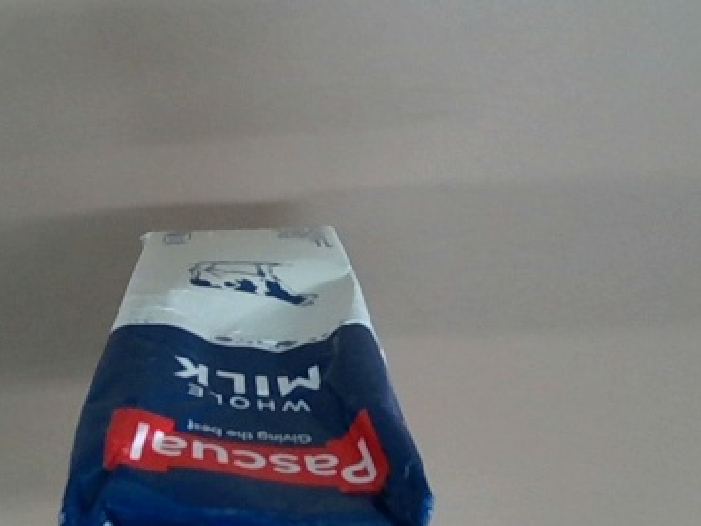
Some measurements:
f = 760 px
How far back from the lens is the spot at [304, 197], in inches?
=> Measured from the camera, the spot at [304, 197] is 14.0 inches away.
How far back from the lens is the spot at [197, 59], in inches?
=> Measured from the camera, the spot at [197, 59] is 12.8 inches away.
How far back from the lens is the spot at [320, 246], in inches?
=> Measured from the camera, the spot at [320, 246] is 9.2 inches away.
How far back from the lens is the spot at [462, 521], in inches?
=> Measured from the camera, the spot at [462, 521] is 17.5 inches away.
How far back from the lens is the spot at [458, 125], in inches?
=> Measured from the camera, the spot at [458, 125] is 13.8 inches away.
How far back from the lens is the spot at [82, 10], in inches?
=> Measured from the camera, the spot at [82, 10] is 12.3 inches away.
